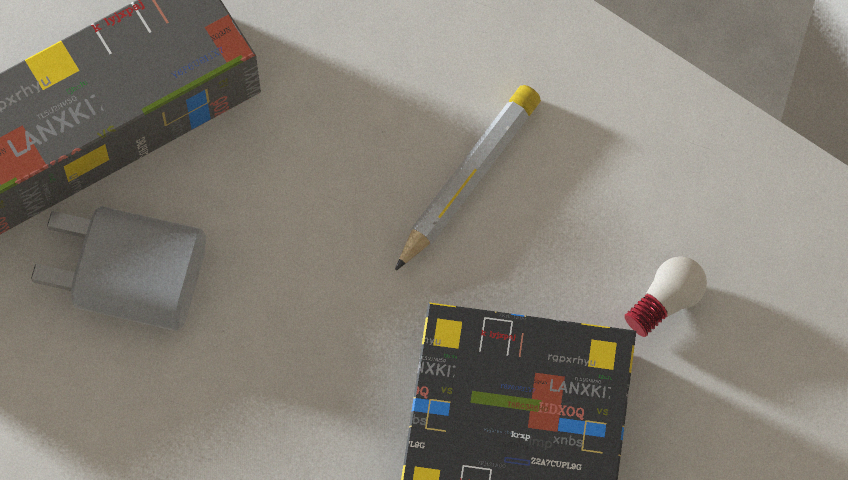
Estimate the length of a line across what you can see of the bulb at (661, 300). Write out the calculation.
Physical size ≈ 3.5 cm
Edges: (633, 329), (698, 264)
Apparent size = √((698 − 633)² + (329 − 264)²) = 92 px
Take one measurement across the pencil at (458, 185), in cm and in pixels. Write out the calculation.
Physical size ≈ 9.0 cm
Edges: (395, 269), (533, 89)
Apparent size = √((533 − 395)² + (269 − 89)²) = 227 px
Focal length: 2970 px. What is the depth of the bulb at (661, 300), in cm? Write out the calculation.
Depth = focal length × physical size / apparent size = 2970 × 3.5 / 92 = 113.0 cm
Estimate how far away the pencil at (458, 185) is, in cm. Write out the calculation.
Depth = focal length × physical size / apparent size = 2970 × 9.0 / 227 = 117.8 cm
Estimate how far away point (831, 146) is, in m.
1.350
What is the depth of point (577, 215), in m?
1.142
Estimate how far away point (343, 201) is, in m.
1.144
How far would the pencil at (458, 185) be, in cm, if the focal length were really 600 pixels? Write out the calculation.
Depth = focal length × physical size / apparent size = 600 × 9.0 / 227 = 23.8 cm
